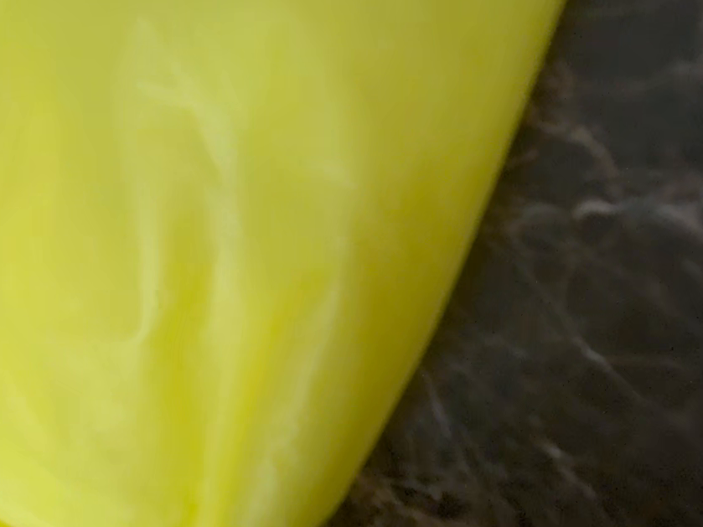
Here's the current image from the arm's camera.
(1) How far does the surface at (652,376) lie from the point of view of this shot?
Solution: 78 mm.
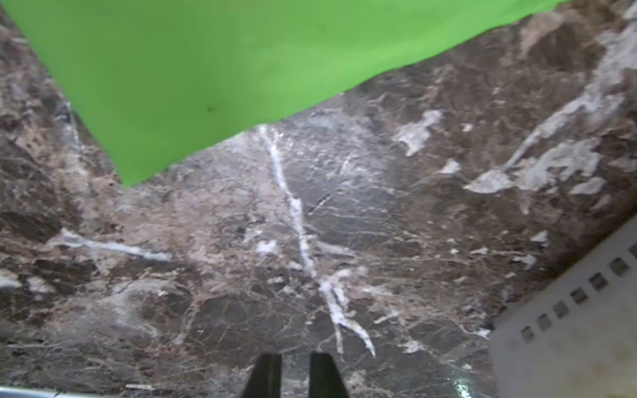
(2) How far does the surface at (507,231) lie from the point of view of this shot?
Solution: 185 mm.
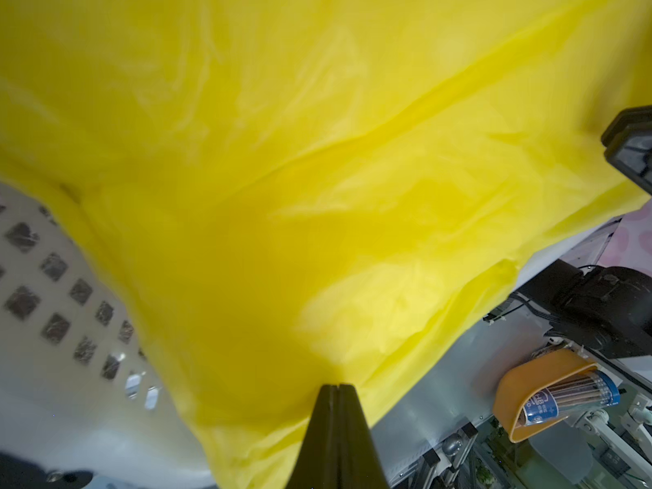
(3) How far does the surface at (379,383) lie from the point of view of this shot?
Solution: 119 mm.
